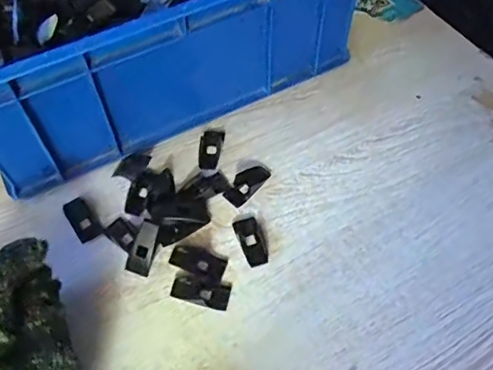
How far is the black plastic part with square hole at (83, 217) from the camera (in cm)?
40.1
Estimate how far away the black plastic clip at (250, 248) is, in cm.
38.7
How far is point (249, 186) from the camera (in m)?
0.407
